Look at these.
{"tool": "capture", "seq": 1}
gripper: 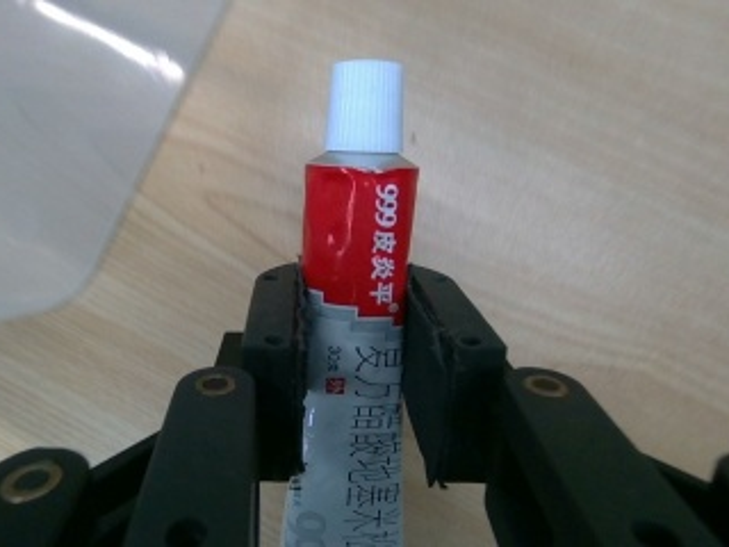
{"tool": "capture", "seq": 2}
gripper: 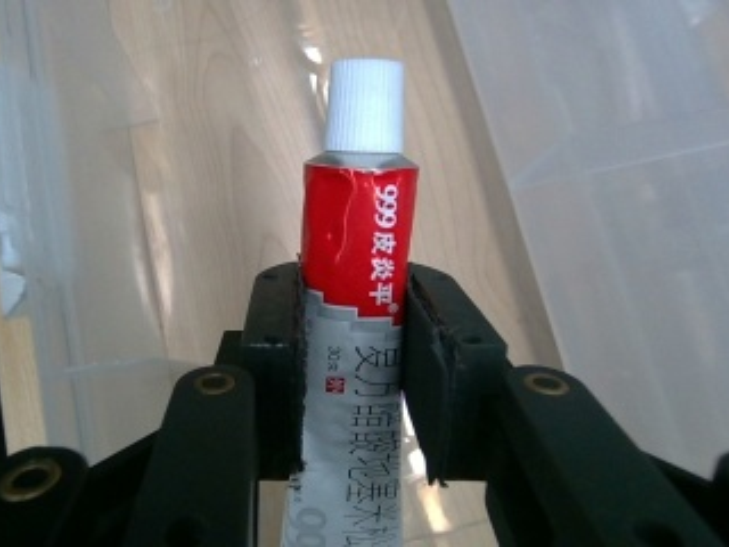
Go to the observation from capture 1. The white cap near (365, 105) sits 91 mm from the camera.
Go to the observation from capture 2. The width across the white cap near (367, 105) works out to 14 mm.
